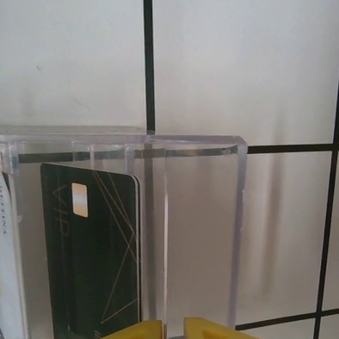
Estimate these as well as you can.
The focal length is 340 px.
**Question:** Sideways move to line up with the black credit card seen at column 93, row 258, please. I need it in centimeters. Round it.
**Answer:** 3 to the left

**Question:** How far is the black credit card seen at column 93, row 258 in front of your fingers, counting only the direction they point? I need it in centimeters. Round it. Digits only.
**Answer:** 3

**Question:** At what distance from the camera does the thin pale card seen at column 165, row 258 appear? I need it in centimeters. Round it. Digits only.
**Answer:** 17

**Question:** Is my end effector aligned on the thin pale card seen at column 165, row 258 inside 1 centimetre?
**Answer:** no

